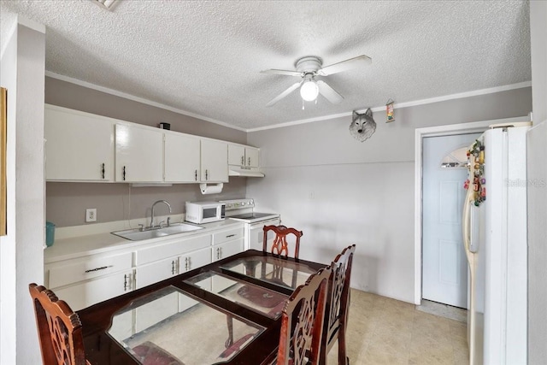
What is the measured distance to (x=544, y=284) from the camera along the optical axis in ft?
3.34

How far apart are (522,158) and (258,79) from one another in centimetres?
194

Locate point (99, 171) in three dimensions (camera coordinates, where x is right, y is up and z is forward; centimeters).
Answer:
(-159, 10, 216)

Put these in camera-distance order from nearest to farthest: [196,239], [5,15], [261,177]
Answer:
1. [5,15]
2. [196,239]
3. [261,177]

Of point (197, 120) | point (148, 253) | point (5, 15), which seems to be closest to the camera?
point (5, 15)

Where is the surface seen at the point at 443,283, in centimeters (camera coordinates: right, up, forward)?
(197, -117, 274)

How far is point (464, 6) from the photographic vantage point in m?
1.28

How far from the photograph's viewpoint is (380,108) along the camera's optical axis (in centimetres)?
297

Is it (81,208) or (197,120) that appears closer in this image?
(81,208)

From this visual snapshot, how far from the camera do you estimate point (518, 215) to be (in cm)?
128

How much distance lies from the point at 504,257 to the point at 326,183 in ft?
7.15

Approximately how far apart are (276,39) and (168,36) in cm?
71

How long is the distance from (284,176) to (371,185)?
1326 millimetres

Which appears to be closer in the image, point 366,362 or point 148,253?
point 366,362

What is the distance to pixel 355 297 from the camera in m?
2.92

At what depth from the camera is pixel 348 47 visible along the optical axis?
1665mm

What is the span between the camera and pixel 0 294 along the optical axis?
1530mm

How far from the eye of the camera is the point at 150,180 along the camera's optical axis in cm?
255

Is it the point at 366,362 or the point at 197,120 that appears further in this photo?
the point at 197,120

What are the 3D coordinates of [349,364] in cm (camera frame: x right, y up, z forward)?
(59, -141, 183)

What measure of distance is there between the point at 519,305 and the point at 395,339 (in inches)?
47.4

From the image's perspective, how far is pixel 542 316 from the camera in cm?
103

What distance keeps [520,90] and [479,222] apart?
1626mm
